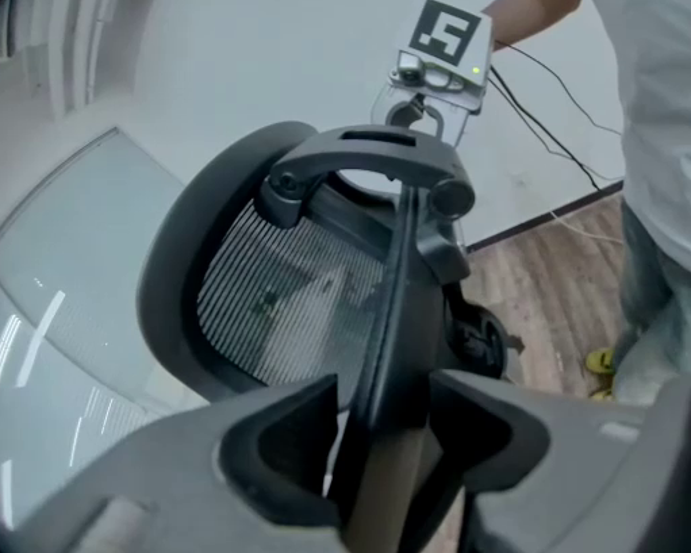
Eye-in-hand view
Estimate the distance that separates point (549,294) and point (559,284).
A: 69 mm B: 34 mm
A
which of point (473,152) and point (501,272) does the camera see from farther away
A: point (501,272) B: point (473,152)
A
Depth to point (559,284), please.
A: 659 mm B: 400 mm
A
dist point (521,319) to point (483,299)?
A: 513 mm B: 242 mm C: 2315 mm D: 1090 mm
B
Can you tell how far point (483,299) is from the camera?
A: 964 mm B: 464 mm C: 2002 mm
A
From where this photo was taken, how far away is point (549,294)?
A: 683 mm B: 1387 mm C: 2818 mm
A
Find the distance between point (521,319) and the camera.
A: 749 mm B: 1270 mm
A
